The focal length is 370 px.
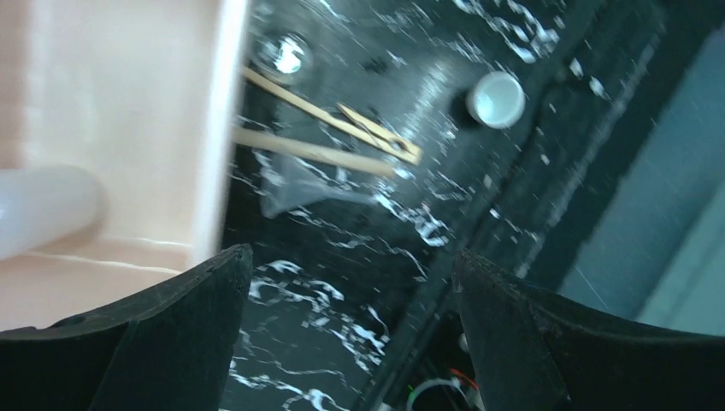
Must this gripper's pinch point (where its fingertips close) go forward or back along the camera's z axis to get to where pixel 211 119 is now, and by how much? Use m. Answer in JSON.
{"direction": "forward", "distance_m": 0.048}

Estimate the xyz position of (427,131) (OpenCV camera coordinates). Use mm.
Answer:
(71, -76, 362)

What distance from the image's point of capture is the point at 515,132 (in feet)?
1.243

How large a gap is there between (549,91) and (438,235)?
0.187 m

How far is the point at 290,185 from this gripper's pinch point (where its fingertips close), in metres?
0.215

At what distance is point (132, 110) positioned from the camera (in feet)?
1.049

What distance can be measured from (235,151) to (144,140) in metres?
0.078

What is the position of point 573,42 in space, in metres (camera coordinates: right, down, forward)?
(0.220, -0.168, 0.369)

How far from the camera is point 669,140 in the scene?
0.402 metres

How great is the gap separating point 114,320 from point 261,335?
0.320m

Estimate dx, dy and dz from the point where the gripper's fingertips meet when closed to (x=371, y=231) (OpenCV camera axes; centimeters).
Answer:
(1.8, 0.5, 22.2)

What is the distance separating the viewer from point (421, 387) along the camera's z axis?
1.262 feet

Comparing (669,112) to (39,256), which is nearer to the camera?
(39,256)

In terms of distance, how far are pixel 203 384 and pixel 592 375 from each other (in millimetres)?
96

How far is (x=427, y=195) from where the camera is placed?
1.225 feet

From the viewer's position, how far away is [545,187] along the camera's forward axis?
0.393 meters

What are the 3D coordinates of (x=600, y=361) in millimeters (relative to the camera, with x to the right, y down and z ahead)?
(41, 25, 61)

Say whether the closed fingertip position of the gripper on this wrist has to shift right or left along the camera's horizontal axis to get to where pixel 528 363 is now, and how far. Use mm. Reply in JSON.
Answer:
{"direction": "right", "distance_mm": 43}

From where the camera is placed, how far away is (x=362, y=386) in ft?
1.313

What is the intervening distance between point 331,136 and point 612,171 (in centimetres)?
30.8

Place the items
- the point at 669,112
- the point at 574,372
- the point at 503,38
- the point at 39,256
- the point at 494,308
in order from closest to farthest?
1. the point at 574,372
2. the point at 494,308
3. the point at 39,256
4. the point at 503,38
5. the point at 669,112

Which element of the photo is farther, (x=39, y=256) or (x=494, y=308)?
(x=39, y=256)

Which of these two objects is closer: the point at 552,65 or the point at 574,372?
the point at 574,372

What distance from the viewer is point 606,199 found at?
0.403 meters

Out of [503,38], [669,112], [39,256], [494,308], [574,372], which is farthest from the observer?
[669,112]

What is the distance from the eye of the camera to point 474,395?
37.0cm

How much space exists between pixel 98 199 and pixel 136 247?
53 millimetres
